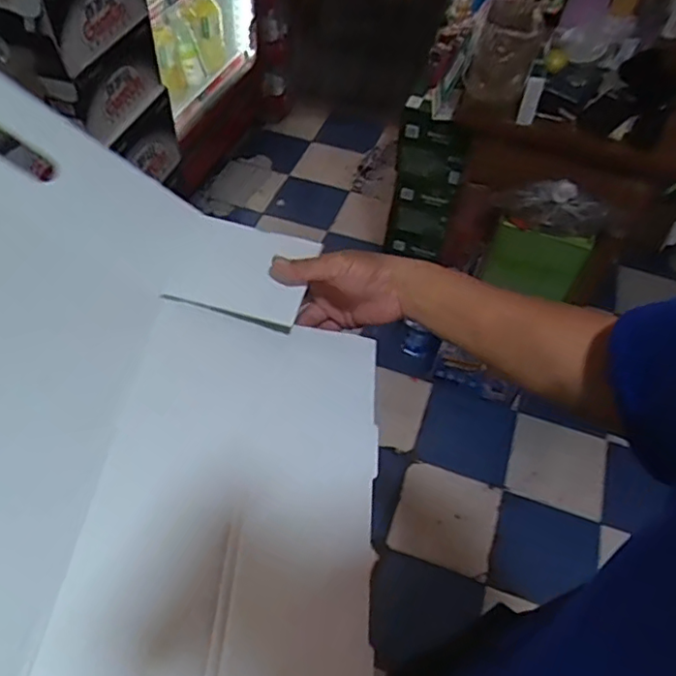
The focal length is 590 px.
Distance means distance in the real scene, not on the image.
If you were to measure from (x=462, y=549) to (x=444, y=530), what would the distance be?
0.060 metres

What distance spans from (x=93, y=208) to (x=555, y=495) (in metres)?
1.375

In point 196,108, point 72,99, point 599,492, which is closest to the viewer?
point 72,99

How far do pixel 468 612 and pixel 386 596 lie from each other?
0.640 feet

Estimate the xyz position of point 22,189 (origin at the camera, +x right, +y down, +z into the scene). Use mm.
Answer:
(-260, -123, 491)

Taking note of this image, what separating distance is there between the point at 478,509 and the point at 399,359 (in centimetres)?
45.4

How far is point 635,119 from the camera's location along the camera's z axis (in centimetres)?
124.8

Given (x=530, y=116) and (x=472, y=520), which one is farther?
(x=472, y=520)

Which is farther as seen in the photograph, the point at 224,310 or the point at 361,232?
the point at 361,232

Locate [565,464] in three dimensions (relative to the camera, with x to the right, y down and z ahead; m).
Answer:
(0.581, 0.323, 1.521)

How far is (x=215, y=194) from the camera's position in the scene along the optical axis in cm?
215.0

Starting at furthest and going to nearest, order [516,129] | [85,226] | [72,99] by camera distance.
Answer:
1. [72,99]
2. [516,129]
3. [85,226]

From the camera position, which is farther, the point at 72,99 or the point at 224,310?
the point at 72,99

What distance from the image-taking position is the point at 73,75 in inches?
51.79

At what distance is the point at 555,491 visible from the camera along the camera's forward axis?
5.029ft

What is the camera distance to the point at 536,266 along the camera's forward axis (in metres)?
1.352

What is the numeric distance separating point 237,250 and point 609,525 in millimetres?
1321

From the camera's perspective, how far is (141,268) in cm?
53.1

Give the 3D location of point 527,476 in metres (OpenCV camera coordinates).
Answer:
(0.488, 0.356, 1.534)

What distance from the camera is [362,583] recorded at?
42.0cm

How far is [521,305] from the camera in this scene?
0.495 metres

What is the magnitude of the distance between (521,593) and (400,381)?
24.15 inches

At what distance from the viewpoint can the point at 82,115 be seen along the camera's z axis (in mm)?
1385
